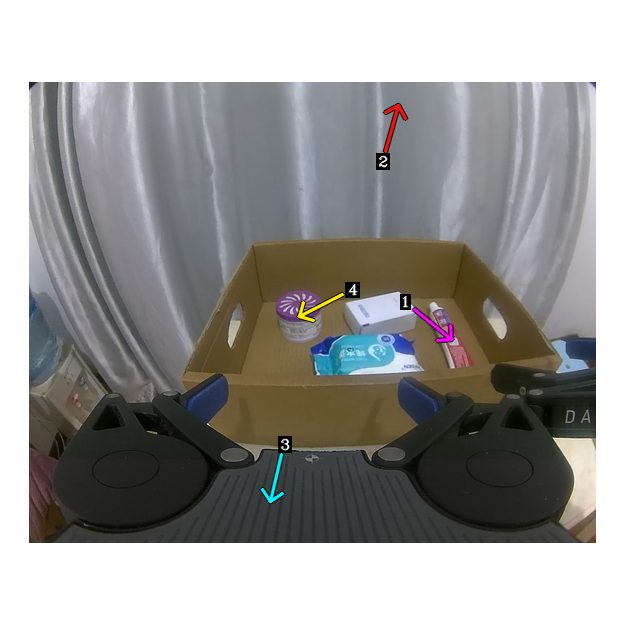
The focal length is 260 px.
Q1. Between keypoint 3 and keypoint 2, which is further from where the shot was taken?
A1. Keypoint 2

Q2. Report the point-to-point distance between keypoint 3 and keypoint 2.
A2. 0.468 m

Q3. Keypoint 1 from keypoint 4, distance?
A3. 0.208 m

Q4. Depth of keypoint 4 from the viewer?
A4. 0.337 m

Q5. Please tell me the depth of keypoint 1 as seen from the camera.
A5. 0.325 m

